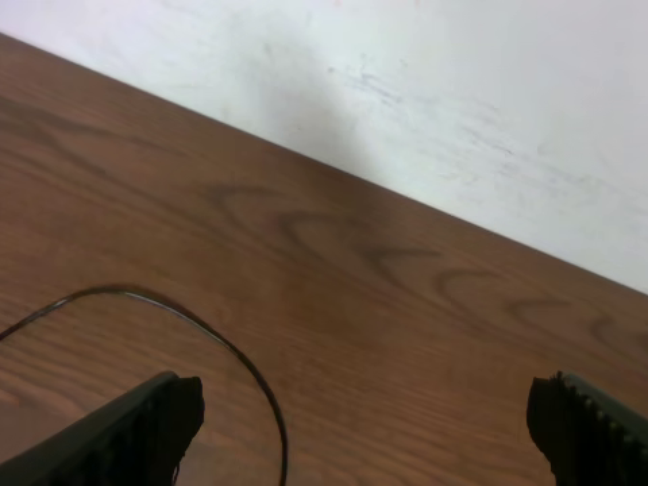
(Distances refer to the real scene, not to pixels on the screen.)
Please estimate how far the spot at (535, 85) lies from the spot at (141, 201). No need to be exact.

I get 16 in.

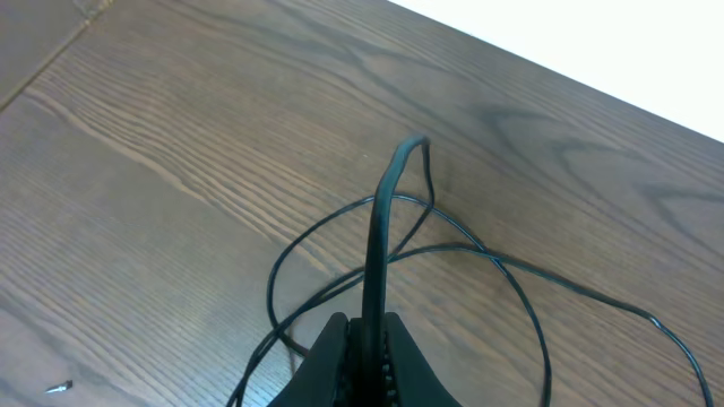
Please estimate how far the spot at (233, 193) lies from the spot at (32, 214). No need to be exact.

I get 9 in.

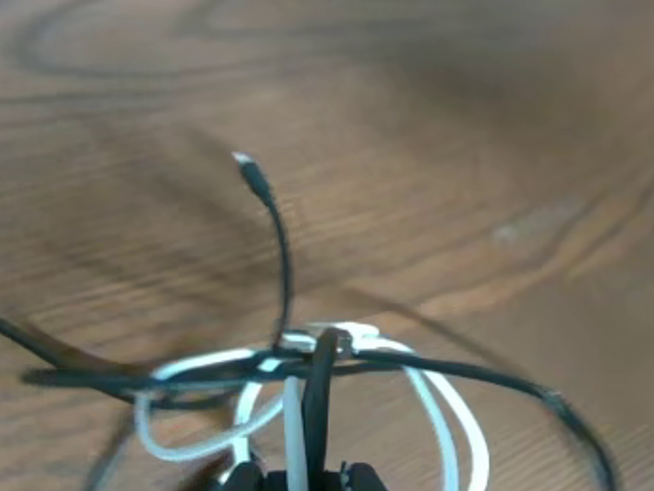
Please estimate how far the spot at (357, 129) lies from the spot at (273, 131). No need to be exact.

I get 2 in.

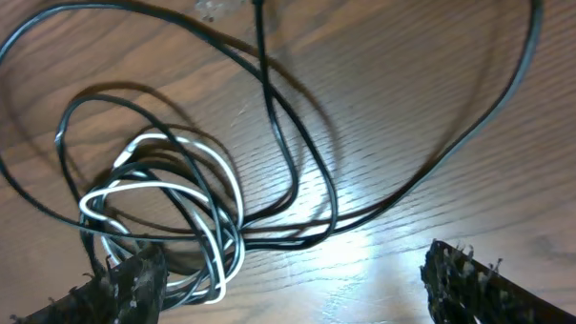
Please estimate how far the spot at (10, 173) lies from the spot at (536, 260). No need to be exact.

I get 16 in.

